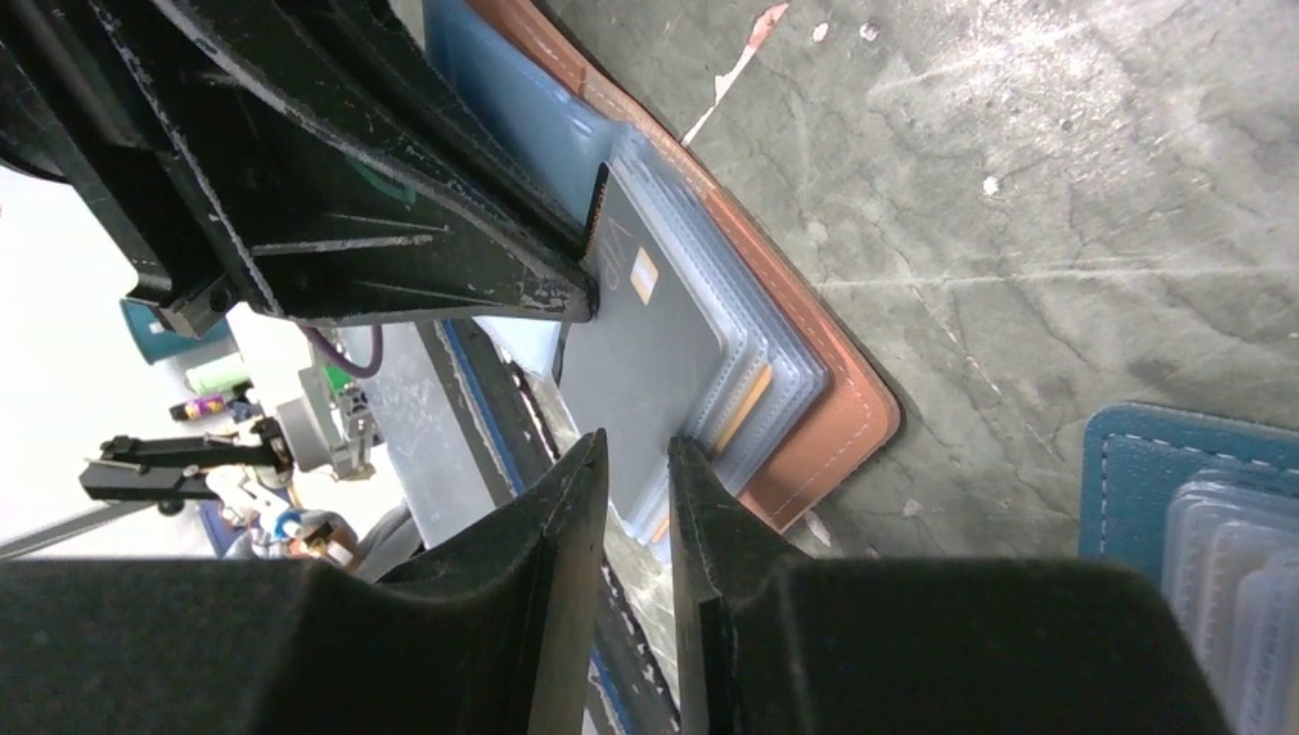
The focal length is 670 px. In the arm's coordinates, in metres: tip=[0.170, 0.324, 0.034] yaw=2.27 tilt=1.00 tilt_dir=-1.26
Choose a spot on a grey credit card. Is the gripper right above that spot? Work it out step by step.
Grey credit card: at (642, 352)
Spot straight below the gripper: (718, 413)
Offset right in the picture ≈ -0.015 m
Offset up in the picture ≈ 0.014 m
Picture right, in the arm's axes = (cos(yaw), sin(yaw)) = (cos(2.27), sin(2.27)) = (-0.644, 0.765)
Picture up, in the arm's axes = (-sin(yaw), cos(yaw)) = (-0.765, -0.644)
Move = offset right × picture right + offset up × picture up = -0.015 × (-0.644, 0.765) + 0.014 × (-0.765, -0.644) = (-0.001, -0.020) m
Target = tip + move = (0.170, 0.324) + (-0.001, -0.020) = (0.169, 0.304) m
Distance to move = √((-0.001)² + (-0.020)²) = 0.02002 m
Lined up (within 0.02 m)? 0.02002 ≥ 0.02, so no
